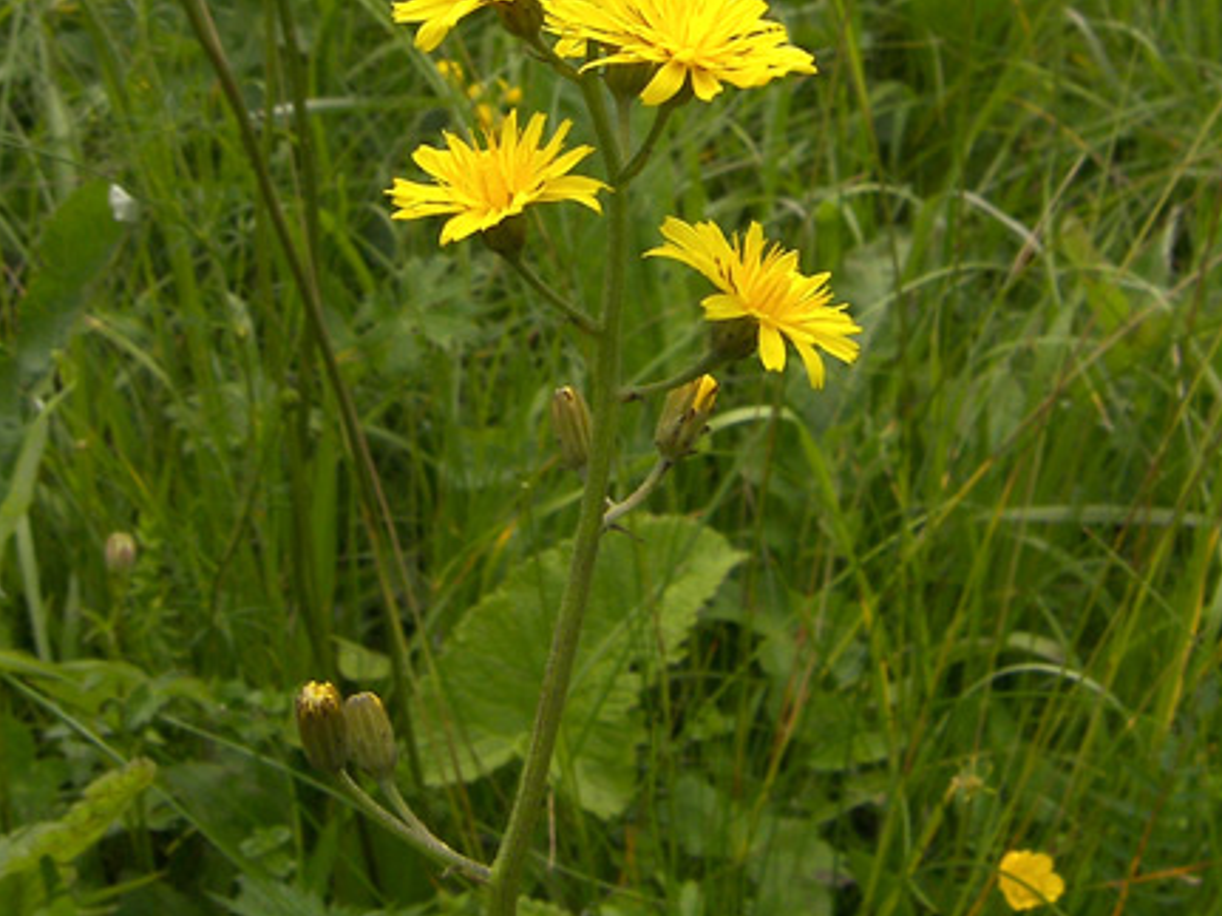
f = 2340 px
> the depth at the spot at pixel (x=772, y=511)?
roughly 43 centimetres
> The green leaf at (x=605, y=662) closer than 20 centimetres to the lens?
no
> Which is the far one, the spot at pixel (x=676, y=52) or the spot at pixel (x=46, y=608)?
the spot at pixel (x=46, y=608)
